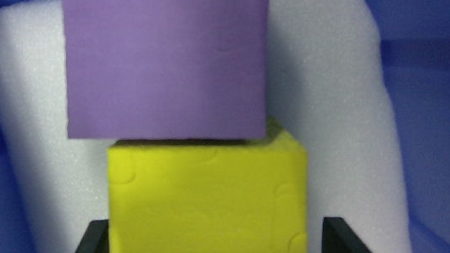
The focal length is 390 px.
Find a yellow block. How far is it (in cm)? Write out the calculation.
Pixel: (208, 214)
Endpoints: (109, 207), (306, 207)
Apparent span = 306 - 109 = 197 px
Physical span ≈ 5.9 cm
Depth = focal length · physical span / apparent span = 390 · 5.9 / 197 = 11.7 cm
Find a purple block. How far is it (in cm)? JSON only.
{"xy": [164, 31], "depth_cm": 11.3}
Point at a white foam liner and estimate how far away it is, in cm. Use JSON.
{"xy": [20, 107], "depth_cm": 17.2}
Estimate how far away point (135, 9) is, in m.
0.113
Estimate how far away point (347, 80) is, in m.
0.164
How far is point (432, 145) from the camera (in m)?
0.147
